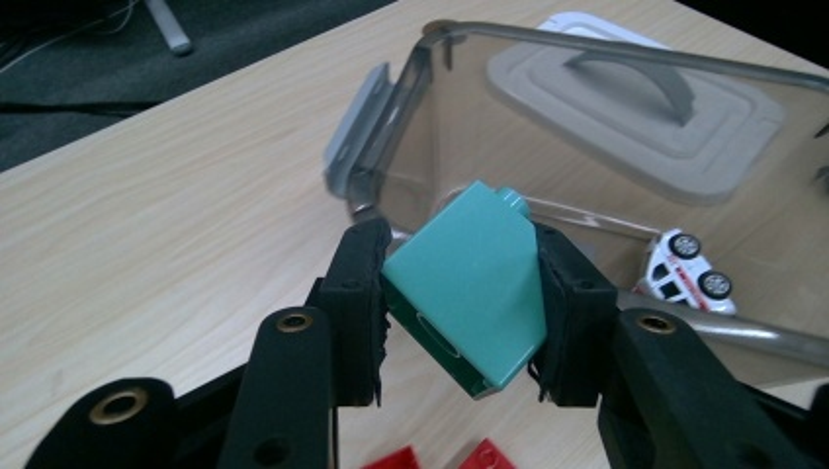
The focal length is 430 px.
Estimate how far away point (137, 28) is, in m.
1.598
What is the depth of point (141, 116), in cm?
40.1
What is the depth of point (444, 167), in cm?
32.9
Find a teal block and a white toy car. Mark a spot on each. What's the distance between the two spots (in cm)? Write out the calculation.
Teal block: at (468, 284), depth: about 9.0 cm
White toy car: at (685, 270), depth: about 25.4 cm
Gap in the image plane: about 15.3 cm
Depth gap = 25.4 - 9.0 = 16.4 cm
Total distance = sqrt(gap in the image plane^2 + depth gap^2) = sqrt(15.3^2 + 16.4^2) = 22.4 cm
